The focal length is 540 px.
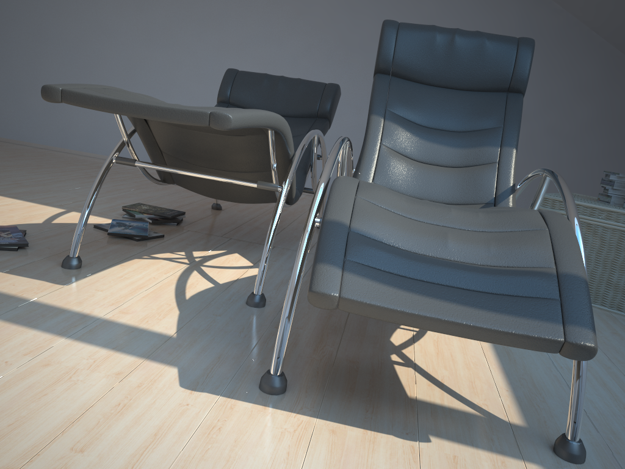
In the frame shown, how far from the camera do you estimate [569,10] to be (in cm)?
456

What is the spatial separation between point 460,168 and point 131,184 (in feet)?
9.23

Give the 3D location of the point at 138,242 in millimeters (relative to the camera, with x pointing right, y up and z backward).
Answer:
(-850, -40, -2650)

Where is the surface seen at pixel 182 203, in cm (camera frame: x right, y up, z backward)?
(-92, 22, -383)

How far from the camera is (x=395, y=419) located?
4.54 feet

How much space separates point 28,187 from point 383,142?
2468 mm

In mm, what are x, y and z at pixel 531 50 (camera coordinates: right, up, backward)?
(1023, 860, -2530)

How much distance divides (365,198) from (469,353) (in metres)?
0.74

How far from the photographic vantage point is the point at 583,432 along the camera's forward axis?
1470 mm

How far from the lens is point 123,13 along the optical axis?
17.2 ft

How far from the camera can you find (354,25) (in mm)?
4914

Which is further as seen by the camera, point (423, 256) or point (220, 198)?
point (220, 198)

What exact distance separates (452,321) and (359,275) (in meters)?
0.23

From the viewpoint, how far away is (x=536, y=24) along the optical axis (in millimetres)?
4667

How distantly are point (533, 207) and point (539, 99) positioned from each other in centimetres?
313

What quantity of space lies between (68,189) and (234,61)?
7.13 feet

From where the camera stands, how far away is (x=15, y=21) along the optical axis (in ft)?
17.8

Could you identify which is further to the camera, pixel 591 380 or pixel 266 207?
pixel 266 207

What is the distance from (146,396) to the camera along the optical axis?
51.5 inches

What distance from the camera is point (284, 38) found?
198 inches

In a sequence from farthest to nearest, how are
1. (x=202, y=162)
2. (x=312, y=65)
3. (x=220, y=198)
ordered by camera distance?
(x=312, y=65), (x=220, y=198), (x=202, y=162)

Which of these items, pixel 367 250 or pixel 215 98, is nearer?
pixel 367 250

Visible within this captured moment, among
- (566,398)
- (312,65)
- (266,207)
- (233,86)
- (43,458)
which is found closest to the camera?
(43,458)
